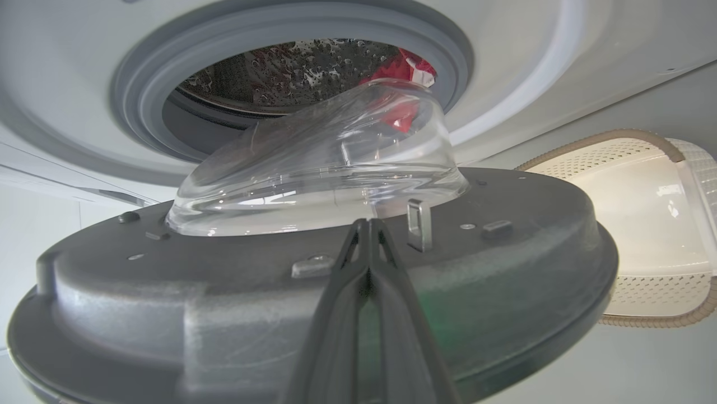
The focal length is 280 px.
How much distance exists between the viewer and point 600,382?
1.318 ft

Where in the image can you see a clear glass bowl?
(336, 168)

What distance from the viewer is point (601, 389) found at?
1.310 ft

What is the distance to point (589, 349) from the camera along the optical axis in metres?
0.419

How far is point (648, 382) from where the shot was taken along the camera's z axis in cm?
34.6

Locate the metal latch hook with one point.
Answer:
(420, 224)

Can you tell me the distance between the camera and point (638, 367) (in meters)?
0.358
